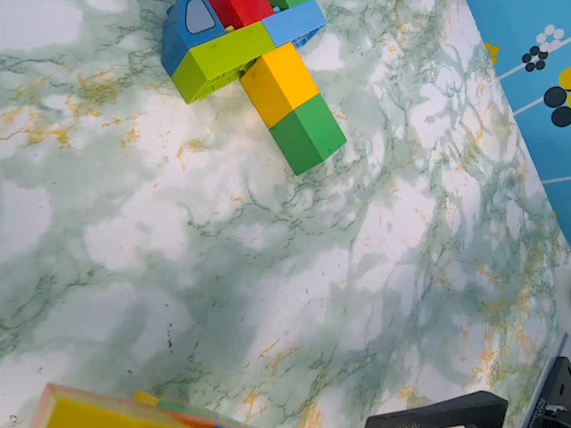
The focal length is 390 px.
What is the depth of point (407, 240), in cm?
35.8
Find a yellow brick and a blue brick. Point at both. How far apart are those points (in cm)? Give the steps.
Yellow brick: at (277, 82), depth ≈ 26.0 cm
Blue brick: at (293, 26), depth ≈ 27.8 cm
Difference in the image plane ≈ 4.5 cm
Depth difference = 27.8 - 26.0 = 1.8 cm
Total distance = √(difference in the image plane² + depth difference²) = √(4.5² + 1.8²) = 4.8 cm
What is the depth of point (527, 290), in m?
0.471
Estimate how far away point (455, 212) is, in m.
0.413
